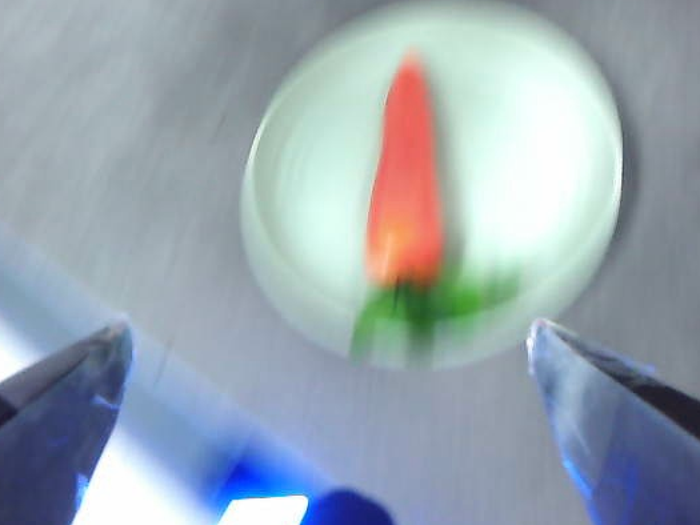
in the photo, which way should the gripper shift sideways to get in line with the carrot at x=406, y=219?
=> right
Would the gripper fingertips overshoot the carrot given a forward move of 200 mm?
=> yes
Pretend the robot grabs the green plate at x=530, y=148 and brings it to the carrot. Does the gripper carry it left or right in the frame?
=> left
